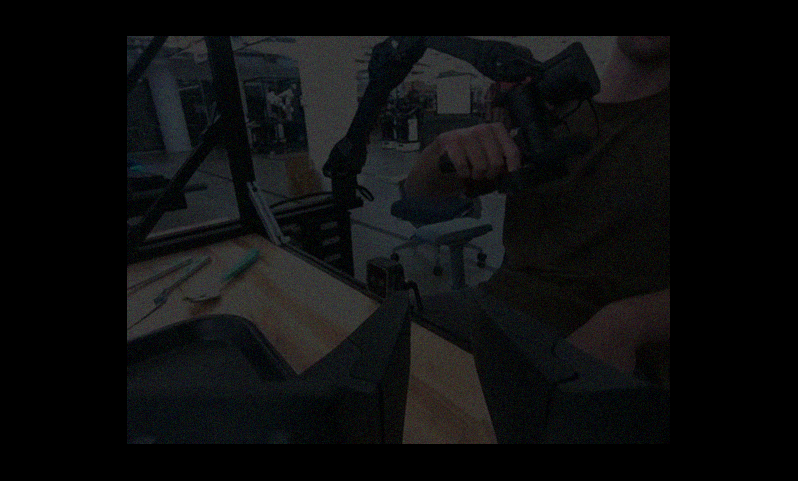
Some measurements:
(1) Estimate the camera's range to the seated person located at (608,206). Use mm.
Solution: 498
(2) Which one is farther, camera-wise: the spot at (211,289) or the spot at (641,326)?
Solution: spot at (211,289)
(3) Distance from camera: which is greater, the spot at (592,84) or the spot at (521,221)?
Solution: spot at (521,221)
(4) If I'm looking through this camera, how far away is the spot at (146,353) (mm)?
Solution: 383
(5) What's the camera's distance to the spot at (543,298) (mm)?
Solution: 543
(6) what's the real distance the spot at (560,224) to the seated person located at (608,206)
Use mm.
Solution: 71
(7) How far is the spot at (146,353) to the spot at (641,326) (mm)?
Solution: 508
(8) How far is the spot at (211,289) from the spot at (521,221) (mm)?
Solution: 483
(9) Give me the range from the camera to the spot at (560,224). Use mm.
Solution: 547
